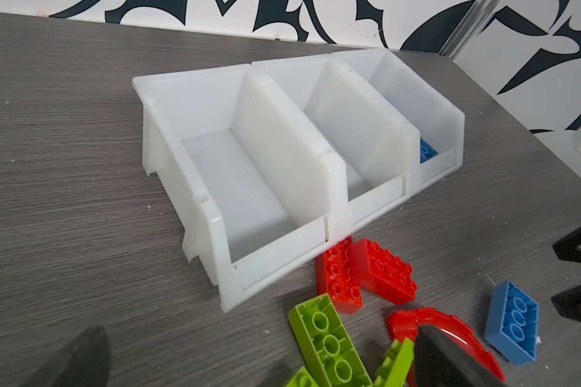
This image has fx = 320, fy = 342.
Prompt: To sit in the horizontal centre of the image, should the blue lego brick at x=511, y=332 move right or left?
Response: left

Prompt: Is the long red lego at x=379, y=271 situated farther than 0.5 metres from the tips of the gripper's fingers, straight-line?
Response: no

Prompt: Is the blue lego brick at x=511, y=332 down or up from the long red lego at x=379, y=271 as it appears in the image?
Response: down

